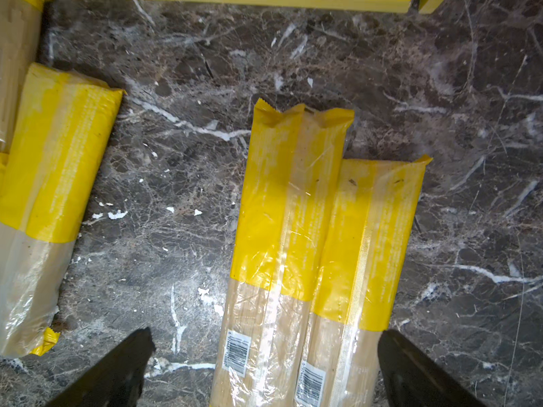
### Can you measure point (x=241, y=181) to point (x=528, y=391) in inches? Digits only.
13.9

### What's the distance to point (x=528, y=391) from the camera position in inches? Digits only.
9.4

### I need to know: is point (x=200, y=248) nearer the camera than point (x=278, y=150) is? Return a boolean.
False

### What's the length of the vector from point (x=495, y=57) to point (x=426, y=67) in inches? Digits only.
2.4

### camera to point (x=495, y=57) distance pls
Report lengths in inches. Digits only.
8.7

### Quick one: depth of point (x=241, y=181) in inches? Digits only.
9.1

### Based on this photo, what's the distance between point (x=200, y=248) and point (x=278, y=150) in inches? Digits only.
4.8

